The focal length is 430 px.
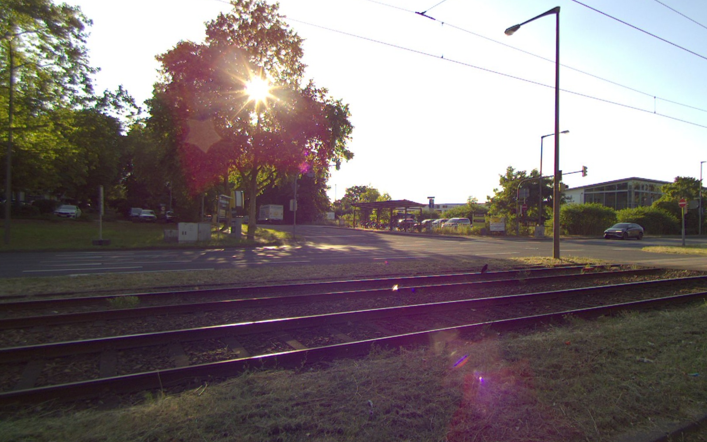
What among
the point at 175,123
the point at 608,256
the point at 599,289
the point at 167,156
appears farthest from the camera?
the point at 167,156

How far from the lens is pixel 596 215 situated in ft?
168

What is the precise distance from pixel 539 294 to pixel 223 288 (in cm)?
667

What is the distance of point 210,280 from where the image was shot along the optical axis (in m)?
9.83

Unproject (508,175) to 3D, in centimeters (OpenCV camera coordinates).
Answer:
(1739, -496, 4830)

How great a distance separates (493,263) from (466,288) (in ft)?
16.7

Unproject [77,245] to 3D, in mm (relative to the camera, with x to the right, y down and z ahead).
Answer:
(-14421, 1261, 22658)

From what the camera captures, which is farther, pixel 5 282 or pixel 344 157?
pixel 344 157

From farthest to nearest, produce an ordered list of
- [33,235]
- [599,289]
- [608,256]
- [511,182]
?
[511,182] → [33,235] → [608,256] → [599,289]

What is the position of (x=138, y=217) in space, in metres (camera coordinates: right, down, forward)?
(-23.55, -0.37, 47.39)

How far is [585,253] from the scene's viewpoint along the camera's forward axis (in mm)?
20118

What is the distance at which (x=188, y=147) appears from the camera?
2872 centimetres

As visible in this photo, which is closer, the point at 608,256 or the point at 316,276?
the point at 316,276

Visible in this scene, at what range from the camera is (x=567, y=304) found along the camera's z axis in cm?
811

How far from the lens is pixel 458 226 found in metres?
44.4

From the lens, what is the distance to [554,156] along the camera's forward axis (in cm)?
1739

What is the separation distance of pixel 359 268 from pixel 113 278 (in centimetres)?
603

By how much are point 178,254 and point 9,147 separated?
1876cm

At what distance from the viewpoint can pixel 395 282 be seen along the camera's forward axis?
36.0ft

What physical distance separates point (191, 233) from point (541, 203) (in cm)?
3786

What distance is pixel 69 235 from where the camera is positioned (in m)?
25.5

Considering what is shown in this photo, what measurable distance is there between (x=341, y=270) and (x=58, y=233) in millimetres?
22266

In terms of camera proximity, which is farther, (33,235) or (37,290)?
(33,235)
